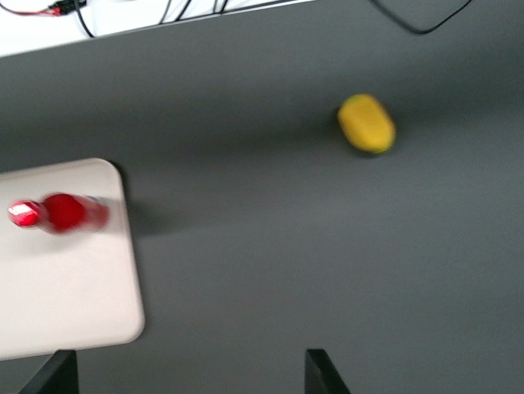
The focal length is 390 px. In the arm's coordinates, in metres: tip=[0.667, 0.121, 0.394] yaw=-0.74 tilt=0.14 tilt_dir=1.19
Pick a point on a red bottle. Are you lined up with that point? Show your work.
Red bottle: at (60, 213)
Going straight down, the gripper lands at: (221, 261)
Gap right in the picture ≈ -0.172 m
Gap up in the picture ≈ 0.068 m
Picture right, in the arm's axes = (cos(yaw), sin(yaw)) = (cos(-0.74), sin(-0.74)) = (0.738, -0.674)
Picture up, in the arm's axes = (-sin(yaw), cos(yaw)) = (0.674, 0.738)
Move = gap right × picture right + gap up × picture up = -0.172 × (0.738, -0.674) + 0.068 × (0.674, 0.738) = (-0.081, 0.166) m
Target = tip + move = (0.667, 0.121) + (-0.081, 0.166) = (0.586, 0.287) m
Length of the move = √((-0.081)² + 0.166²) = 0.185 m
Lined up (within 0.02 m)? 0.185 ≥ 0.02, so no
